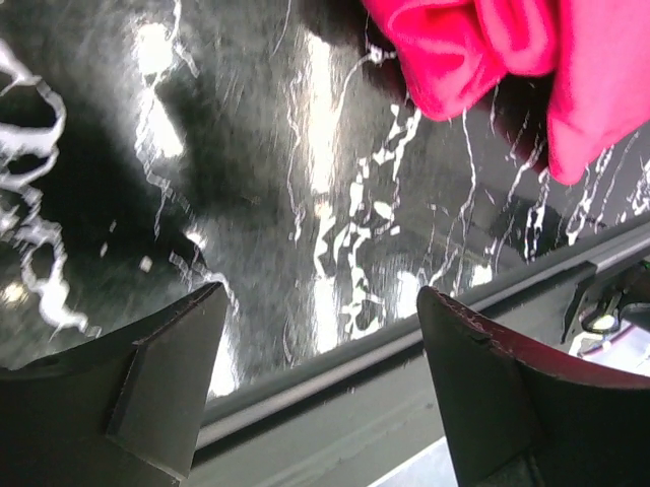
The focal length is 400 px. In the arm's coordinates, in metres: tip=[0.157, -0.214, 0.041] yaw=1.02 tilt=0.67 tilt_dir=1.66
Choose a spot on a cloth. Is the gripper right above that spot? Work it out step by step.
Cloth: at (457, 46)
Going straight down, the gripper lands at: (279, 259)
Offset right in the image ≈ 0.054 m
Offset up in the image ≈ 0.086 m
Image right, in the arm's axes = (cos(yaw), sin(yaw)) = (cos(1.02), sin(1.02)) = (0.523, 0.852)
Image up, in the arm's axes = (-sin(yaw), cos(yaw)) = (-0.852, 0.523)
Move = offset right * image right + offset up * image up = 0.054 * (0.523, 0.852) + 0.086 * (-0.852, 0.523) = (-0.045, 0.091) m
Goal = tip + move = (0.157, -0.214) + (-0.045, 0.091) = (0.112, -0.123) m
Length of the move = sqrt((-0.045)^2 + 0.091^2) = 0.102 m
Lined up (within 0.02 m)? 0.102 >= 0.02, so no
